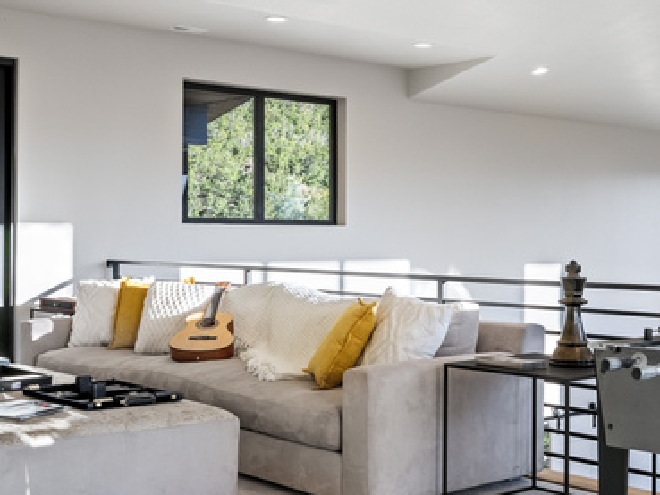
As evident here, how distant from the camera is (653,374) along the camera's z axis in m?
2.83

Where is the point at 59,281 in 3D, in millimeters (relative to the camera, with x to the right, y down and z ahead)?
(-1762, 222, 6954)

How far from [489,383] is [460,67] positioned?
183 inches

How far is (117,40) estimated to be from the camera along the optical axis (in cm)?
729

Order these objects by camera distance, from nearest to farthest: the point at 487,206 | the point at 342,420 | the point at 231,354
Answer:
1. the point at 342,420
2. the point at 231,354
3. the point at 487,206

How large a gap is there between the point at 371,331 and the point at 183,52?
3.89 m

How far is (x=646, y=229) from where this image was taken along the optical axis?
11.1m

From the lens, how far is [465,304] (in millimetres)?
4496

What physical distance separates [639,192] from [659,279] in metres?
1.01

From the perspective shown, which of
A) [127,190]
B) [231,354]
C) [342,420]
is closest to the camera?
[342,420]

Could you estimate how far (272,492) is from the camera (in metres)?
4.21

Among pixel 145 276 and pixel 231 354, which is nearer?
pixel 231 354

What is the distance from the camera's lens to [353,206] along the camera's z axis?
28.2ft

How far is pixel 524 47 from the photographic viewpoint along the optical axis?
7966 millimetres

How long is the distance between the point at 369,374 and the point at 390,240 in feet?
16.6

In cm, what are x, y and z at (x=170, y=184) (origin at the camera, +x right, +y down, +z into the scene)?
(-113, -44, 755)

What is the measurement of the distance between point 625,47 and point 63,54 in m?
4.12

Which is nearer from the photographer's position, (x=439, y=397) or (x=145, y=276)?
(x=439, y=397)

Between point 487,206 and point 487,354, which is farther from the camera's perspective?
point 487,206

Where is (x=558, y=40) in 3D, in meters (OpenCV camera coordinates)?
(1.66, -1.51, 7.83)

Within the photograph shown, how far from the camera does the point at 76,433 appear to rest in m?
3.59

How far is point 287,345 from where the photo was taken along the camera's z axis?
468 cm

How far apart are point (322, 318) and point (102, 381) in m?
0.99
